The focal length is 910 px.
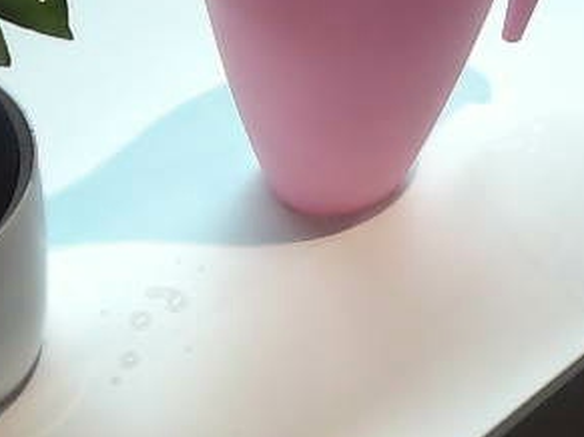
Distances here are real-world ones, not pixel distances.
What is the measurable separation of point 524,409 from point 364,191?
142mm

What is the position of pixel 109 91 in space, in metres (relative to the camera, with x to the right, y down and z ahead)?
(-0.111, -0.077, 0.566)

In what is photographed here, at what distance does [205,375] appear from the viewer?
17.31 inches

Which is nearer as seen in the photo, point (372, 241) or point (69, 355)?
point (69, 355)

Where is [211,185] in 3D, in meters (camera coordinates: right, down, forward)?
(-0.045, -0.019, 0.520)

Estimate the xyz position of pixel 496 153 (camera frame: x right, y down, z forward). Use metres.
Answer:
(0.122, -0.039, 0.547)

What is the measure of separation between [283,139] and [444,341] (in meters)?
0.130

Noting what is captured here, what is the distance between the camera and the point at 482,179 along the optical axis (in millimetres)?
533

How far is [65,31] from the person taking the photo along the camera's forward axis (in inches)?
12.00

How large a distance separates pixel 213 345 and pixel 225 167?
0.401 ft

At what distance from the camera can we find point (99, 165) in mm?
527

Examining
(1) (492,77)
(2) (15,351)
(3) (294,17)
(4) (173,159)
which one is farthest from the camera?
(1) (492,77)

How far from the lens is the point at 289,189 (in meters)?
0.495

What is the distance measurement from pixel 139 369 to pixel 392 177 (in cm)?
16.9

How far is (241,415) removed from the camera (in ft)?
1.396

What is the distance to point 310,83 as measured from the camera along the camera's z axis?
40.0 cm

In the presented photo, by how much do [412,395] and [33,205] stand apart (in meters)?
0.199

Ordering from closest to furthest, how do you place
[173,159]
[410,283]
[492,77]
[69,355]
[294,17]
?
[294,17] → [69,355] → [410,283] → [173,159] → [492,77]

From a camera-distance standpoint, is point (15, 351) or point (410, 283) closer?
point (15, 351)

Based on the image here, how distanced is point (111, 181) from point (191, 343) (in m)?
0.119

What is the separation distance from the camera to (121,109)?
55.7 centimetres

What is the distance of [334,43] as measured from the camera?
0.373 meters

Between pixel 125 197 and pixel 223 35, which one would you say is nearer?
pixel 223 35
